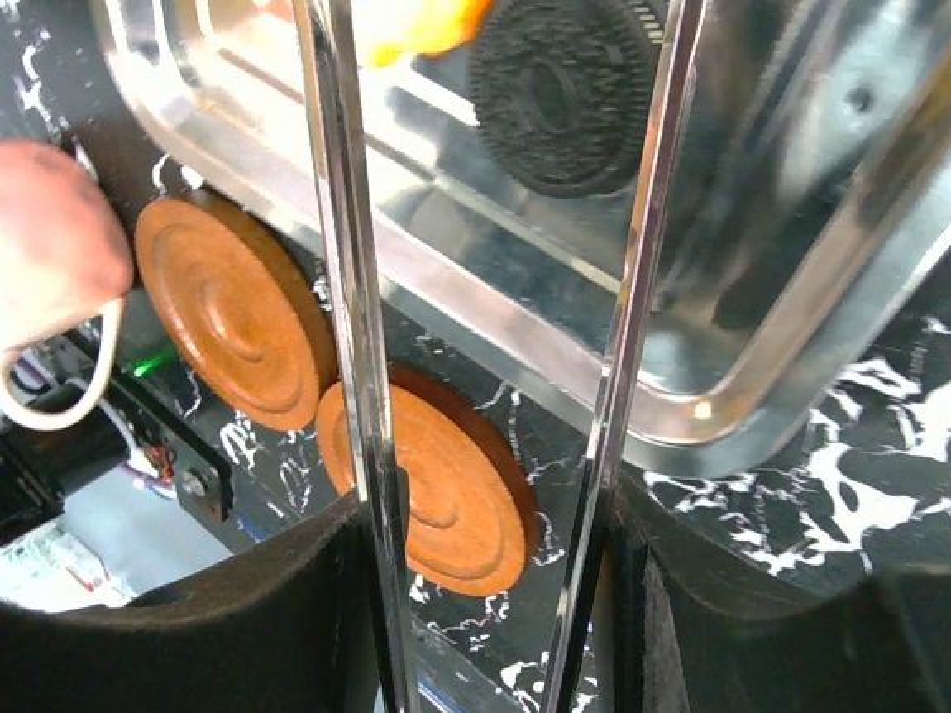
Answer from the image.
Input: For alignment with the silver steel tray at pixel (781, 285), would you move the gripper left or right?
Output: The lateral correction needed for the silver steel tray is to the right.
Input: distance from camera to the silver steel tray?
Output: The silver steel tray has a depth from the camera of 14.9 centimetres.
